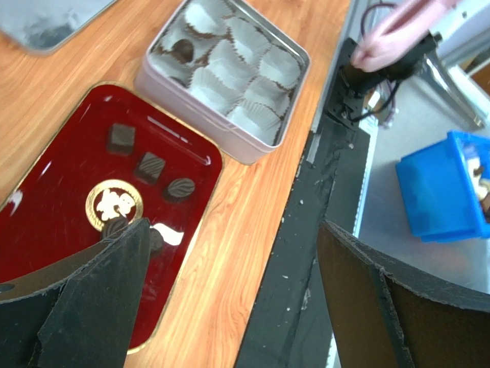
[INFO] the chocolate at pixel x=122, y=132 depth from viewpoint: 34.5 centimeters
[INFO] the red tray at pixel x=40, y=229 depth: 29.8 centimeters
